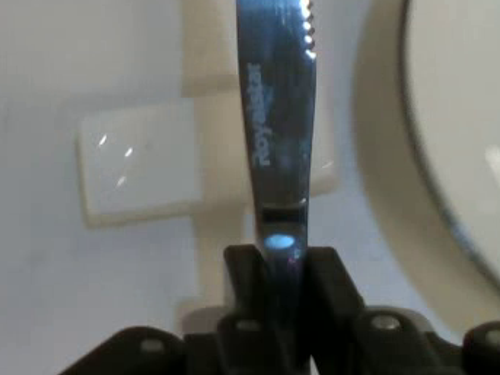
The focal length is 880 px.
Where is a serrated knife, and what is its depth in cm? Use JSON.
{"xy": [274, 9], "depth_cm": 16.2}
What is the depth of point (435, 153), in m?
0.237
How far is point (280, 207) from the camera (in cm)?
17.1
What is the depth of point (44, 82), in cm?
28.6
